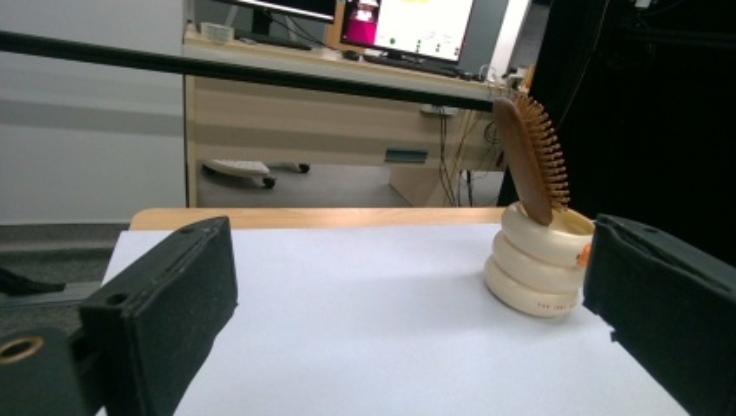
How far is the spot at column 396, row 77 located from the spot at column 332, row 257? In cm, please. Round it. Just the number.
123
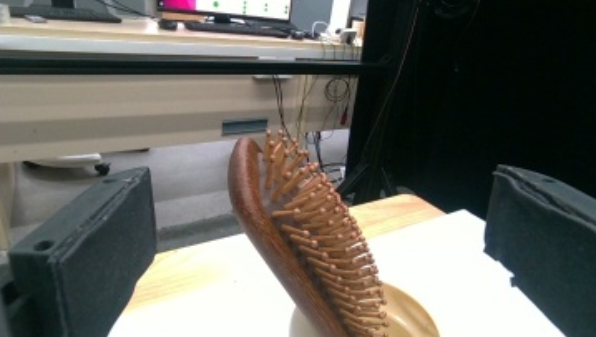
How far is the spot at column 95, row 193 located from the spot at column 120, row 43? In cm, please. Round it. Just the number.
120
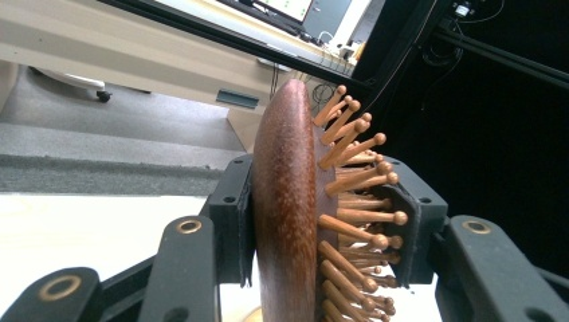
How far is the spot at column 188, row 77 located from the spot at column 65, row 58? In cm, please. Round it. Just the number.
43
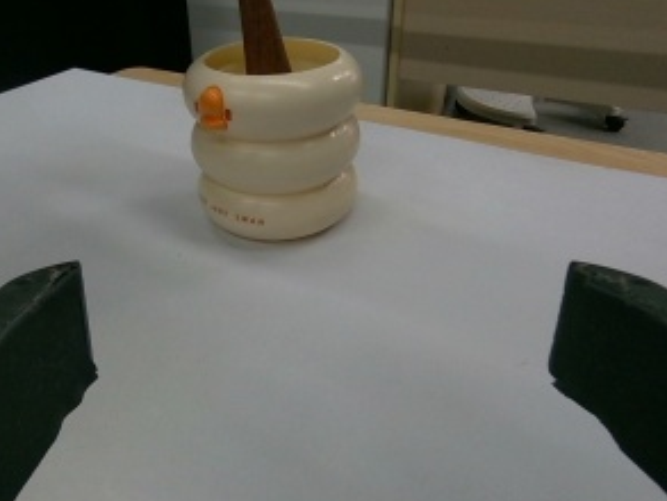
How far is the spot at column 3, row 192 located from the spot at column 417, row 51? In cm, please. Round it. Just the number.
133
